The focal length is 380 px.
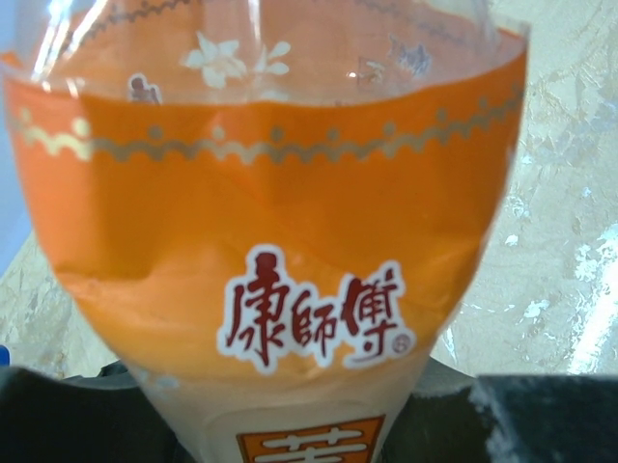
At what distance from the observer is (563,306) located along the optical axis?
28.8 cm

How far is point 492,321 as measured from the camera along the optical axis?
30.1 centimetres

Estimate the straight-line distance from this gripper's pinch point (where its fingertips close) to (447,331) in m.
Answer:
0.21

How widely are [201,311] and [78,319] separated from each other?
522 millimetres

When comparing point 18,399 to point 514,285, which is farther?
point 514,285

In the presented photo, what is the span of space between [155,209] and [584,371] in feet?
1.08

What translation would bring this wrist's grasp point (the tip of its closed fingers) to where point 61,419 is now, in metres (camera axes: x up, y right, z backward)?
(0.007, -0.016, 0.113)

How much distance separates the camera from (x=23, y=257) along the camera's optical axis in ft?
1.78

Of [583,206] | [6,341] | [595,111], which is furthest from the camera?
[6,341]

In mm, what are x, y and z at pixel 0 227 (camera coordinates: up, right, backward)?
(11, -467, -552)

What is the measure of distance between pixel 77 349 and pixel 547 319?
0.50 metres

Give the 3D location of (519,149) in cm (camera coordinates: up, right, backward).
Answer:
(7.8, 18.5, -33.9)

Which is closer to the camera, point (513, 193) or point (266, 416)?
point (266, 416)

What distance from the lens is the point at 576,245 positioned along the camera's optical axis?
29.8cm

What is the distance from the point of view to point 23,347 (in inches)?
18.96

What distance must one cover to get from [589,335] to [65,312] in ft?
1.84

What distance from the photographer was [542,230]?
310mm

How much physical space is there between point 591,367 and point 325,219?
32.1cm

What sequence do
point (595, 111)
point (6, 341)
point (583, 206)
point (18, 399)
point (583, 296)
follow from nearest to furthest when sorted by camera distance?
point (18, 399) → point (583, 296) → point (583, 206) → point (595, 111) → point (6, 341)

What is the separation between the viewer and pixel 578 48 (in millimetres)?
350

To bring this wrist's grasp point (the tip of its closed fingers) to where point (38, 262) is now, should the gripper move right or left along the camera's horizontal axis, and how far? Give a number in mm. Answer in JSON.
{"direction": "left", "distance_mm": 384}

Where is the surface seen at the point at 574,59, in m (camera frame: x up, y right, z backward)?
(0.164, 0.242, -0.348)

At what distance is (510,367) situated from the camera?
0.29m

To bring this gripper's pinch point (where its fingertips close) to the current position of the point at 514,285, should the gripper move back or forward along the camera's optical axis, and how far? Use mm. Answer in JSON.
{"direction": "forward", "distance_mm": 156}

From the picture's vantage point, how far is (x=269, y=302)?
0.04m

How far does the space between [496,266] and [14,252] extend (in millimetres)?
652

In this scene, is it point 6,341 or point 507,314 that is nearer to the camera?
point 507,314
